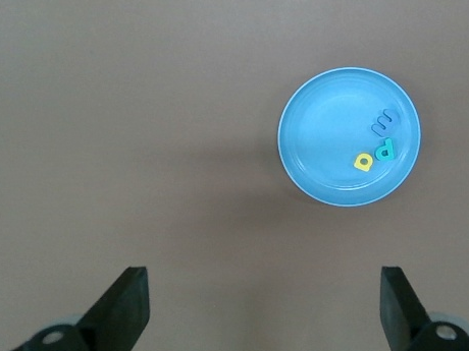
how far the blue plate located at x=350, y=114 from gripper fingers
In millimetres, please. Approx. 414 millimetres.
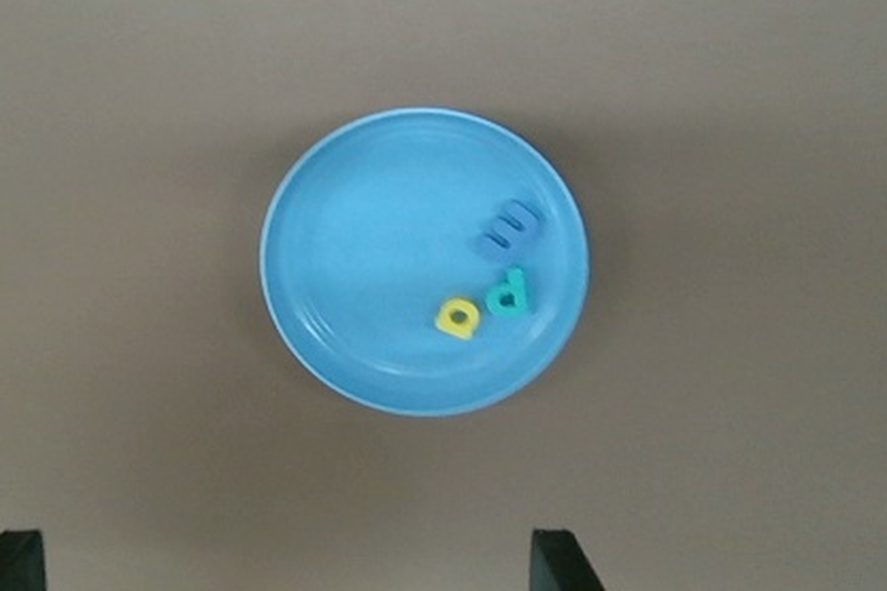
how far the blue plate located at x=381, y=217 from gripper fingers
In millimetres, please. Approx. 357 millimetres.
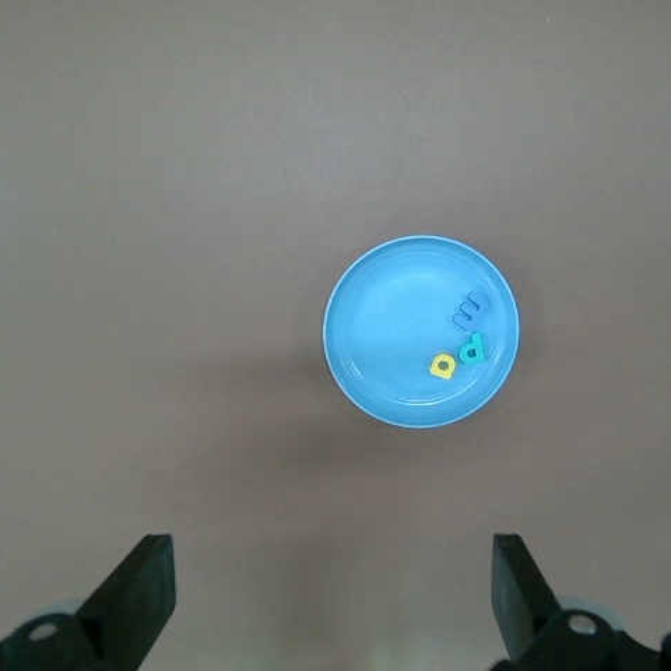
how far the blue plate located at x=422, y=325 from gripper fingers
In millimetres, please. Approx. 410 millimetres.
